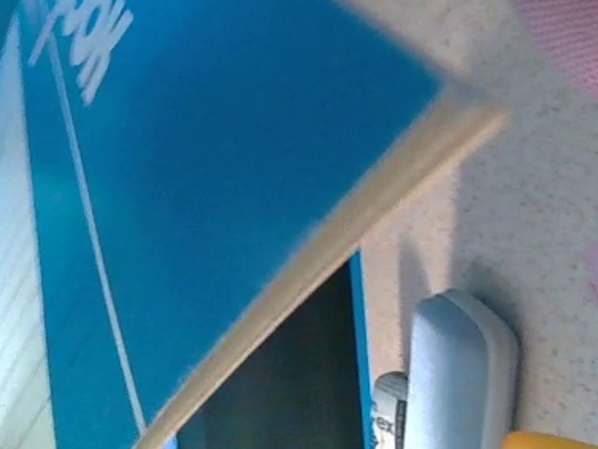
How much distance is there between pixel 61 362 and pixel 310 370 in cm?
63.0

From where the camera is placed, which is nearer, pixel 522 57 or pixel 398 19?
pixel 522 57

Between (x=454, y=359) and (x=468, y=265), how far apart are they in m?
0.08

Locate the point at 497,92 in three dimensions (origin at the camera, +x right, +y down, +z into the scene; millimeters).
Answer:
(114, -76, 378)

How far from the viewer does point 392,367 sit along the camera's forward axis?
57.2cm

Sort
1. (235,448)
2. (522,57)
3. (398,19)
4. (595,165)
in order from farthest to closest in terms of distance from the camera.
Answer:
(235,448) → (398,19) → (522,57) → (595,165)

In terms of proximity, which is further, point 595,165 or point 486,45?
point 486,45

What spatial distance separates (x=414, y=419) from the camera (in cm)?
40.7

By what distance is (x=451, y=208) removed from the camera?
1.455 feet

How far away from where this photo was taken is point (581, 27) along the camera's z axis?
23.9 cm

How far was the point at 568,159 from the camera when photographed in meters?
0.32

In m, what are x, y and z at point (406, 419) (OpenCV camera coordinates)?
(0.071, 0.131, 0.425)

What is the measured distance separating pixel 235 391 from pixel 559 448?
0.62 m

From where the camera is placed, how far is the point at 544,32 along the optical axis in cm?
25.2

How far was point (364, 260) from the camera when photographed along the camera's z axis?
635 mm

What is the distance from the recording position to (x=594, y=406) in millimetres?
311

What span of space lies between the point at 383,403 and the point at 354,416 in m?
0.22

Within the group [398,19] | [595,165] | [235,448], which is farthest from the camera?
[235,448]

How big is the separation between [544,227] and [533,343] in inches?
2.57

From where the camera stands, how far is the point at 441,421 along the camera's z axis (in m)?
0.38

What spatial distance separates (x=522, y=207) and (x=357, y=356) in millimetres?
386

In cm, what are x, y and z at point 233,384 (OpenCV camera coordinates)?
(-7.2, 17.7, 67.8)

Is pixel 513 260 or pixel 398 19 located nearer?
pixel 513 260
